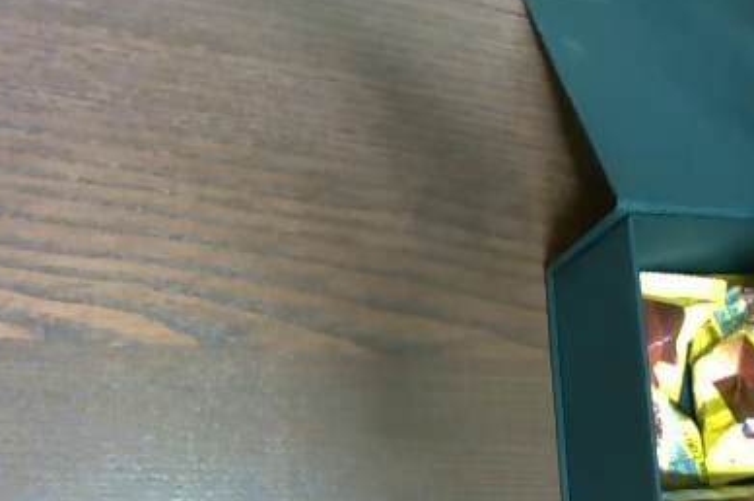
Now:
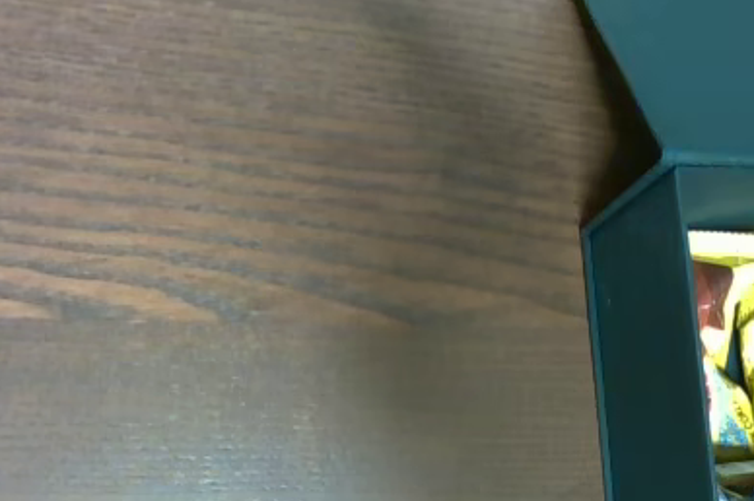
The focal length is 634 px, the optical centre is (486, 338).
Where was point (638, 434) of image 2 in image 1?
[594, 461]
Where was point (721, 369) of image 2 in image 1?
[674, 402]
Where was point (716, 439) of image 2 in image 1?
[666, 468]
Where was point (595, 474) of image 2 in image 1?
[554, 500]
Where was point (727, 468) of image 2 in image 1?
[676, 495]
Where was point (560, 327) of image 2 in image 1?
[524, 359]
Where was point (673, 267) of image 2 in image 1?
[625, 308]
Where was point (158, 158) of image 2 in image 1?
[145, 189]
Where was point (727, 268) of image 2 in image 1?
[679, 308]
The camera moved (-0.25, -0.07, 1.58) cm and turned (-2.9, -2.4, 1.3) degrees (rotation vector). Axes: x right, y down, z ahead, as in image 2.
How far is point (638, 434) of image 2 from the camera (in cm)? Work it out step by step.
Same point in image 1: (594, 461)
Lens distortion: small
Corrected for the turn = (594, 461) rotated by (2.9, 2.4, -1.3) degrees = (623, 426)
Disparity in x = 623 - 638 = -15 px
Pixels from centre = 623 - 486 = 137 px
Depth = (focal length · move right - pixels from centre · move ahead) / disparity = (634 · (-0.25) - 137 · 1.58) / (-15) = (-158.5 - 216.46) / (-15) = -374.96 / (-15) = 25.0 cm
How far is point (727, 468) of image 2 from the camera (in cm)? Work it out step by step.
Same point in image 1: (676, 495)
Lens distortion: small
Corrected for the turn = (676, 495) rotated by (2.9, 2.4, -1.3) degrees = (706, 459)
Disparity in x = 706 - 727 = -21 px
Pixels from centre = 706 - 486 = 220 px
Depth = (focal length · move right - pixels from centre · move ahead) / disparity = (634 · (-0.25) - 220 · 1.58) / (-21) = (-158.5 - 347.6) / (-21) = -506.1 / (-21) = 24.1 cm
